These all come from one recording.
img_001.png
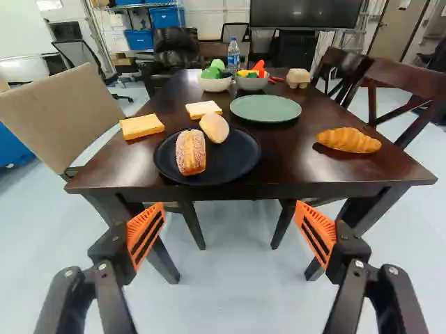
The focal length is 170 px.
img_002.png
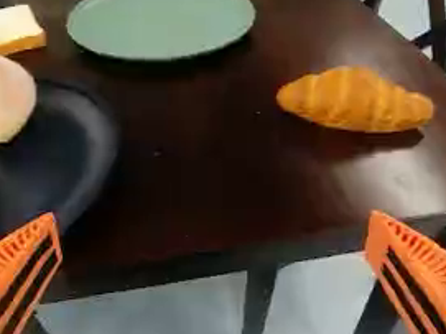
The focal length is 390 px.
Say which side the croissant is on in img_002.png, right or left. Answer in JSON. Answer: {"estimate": "right"}
